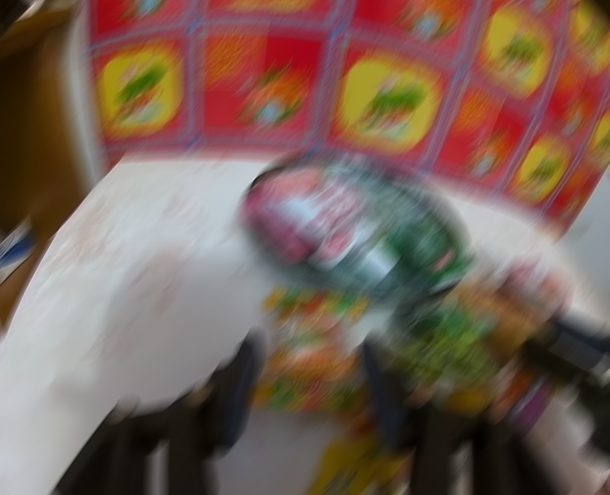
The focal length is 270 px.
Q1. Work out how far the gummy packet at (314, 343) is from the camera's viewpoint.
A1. 11.0 cm

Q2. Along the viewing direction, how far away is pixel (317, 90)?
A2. 25.6 cm

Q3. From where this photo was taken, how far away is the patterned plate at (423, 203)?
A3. 23.8 cm

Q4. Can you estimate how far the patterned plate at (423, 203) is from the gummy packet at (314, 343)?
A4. 18.8 cm

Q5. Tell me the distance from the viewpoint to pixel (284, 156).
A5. 31.1 cm

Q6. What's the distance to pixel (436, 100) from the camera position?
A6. 25.5 cm

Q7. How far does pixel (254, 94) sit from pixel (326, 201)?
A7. 18.1 cm

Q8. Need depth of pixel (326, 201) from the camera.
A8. 16.4 cm

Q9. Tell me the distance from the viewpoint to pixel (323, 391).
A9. 9.9 cm

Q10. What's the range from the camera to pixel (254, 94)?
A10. 25.7 cm

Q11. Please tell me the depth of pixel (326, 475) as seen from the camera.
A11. 7.7 cm

